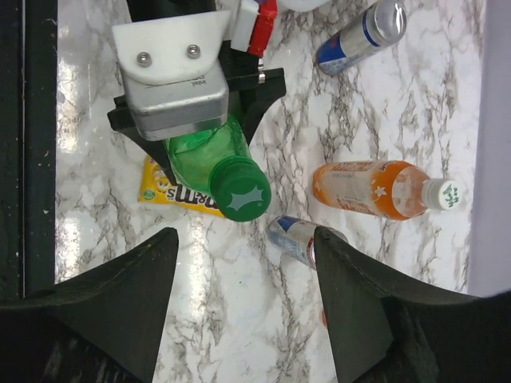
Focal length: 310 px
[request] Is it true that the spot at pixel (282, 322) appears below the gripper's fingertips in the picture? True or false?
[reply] true
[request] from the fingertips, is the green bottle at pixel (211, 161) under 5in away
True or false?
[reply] true
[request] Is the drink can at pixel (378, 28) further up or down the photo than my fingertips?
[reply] up
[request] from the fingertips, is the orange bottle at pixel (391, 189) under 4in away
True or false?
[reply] false
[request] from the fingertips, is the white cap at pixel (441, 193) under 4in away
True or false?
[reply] false
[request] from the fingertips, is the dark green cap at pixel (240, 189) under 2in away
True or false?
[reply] true
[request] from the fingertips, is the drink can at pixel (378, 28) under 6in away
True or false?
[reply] false
